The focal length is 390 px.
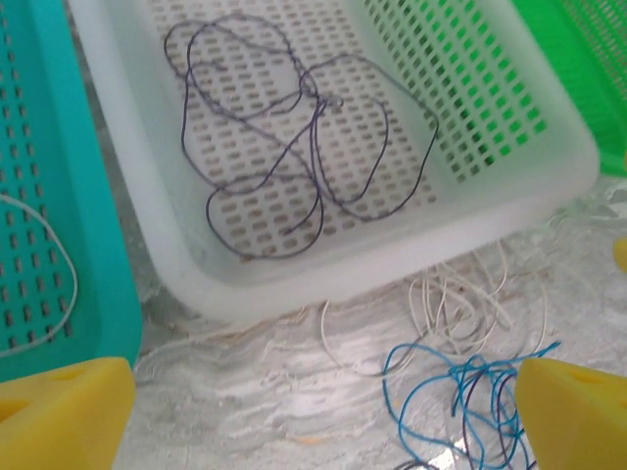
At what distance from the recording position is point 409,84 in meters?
0.330

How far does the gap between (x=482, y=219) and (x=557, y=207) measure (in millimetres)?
54

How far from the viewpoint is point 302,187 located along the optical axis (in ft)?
0.938

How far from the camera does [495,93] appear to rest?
27.3 cm

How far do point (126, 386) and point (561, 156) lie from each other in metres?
0.263

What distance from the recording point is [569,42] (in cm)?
43.6

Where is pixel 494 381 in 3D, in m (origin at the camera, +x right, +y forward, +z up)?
(0.130, 0.281, -0.108)

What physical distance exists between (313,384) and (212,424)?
0.215 feet

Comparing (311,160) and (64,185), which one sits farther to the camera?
(311,160)

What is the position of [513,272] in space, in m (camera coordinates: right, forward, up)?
(0.163, 0.319, -0.031)

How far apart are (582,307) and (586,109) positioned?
0.223 meters

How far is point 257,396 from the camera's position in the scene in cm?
23.7

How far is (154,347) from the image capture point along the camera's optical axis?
9.12 inches

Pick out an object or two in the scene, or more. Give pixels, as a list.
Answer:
- whitish cable (446, 299)

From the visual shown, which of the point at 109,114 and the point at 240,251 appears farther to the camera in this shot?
the point at 240,251

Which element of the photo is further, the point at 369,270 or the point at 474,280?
the point at 474,280

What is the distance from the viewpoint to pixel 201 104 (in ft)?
0.941

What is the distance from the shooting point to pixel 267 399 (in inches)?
9.40
